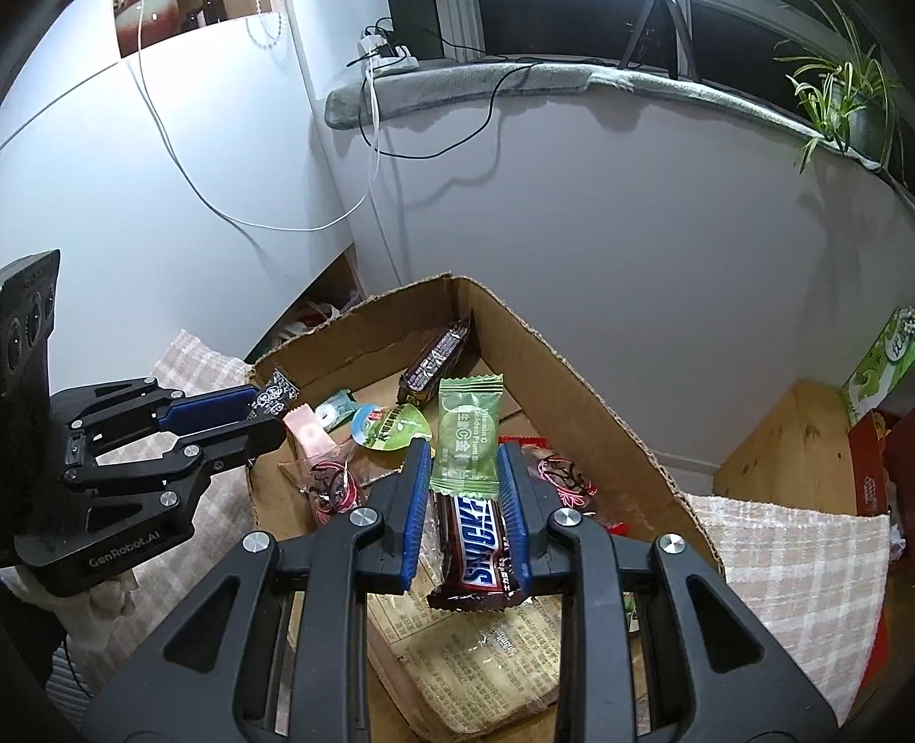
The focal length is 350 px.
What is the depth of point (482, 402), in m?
0.131
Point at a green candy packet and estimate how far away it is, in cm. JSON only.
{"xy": [468, 403], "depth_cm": 13.2}
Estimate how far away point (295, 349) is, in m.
0.220
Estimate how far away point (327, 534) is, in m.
0.068
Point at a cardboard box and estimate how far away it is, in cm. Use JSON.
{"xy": [360, 352], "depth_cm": 24.7}
